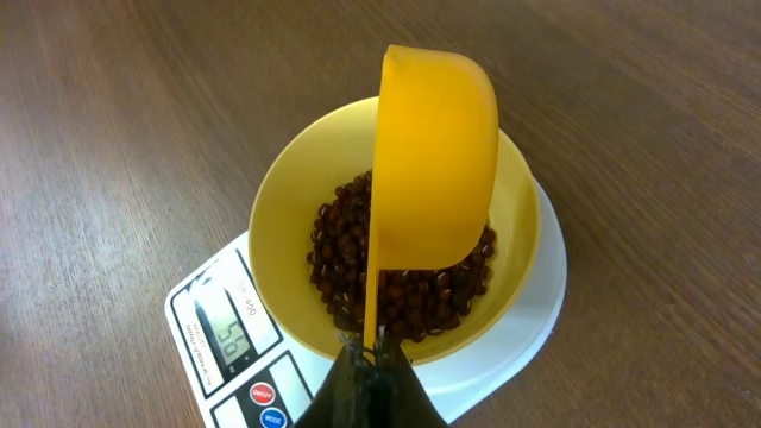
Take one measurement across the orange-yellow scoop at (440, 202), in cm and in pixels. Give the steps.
Actual span ≈ 3.2 cm
Edge pixels: (372, 196), (488, 207)
Span in the image = sqrt((488 - 372)^2 + (207 - 196)^2) = 117 px
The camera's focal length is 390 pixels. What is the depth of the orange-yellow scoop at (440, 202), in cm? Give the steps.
Depth = focal length * actual span / span in the image = 390 * 3.2 / 117 = 10.7 cm
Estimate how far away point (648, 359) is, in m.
0.19
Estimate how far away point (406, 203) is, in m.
0.10
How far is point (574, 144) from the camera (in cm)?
24.6
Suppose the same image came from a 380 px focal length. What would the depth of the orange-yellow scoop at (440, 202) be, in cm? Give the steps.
Depth = focal length * actual span / span in the image = 380 * 3.2 / 117 = 10.4 cm
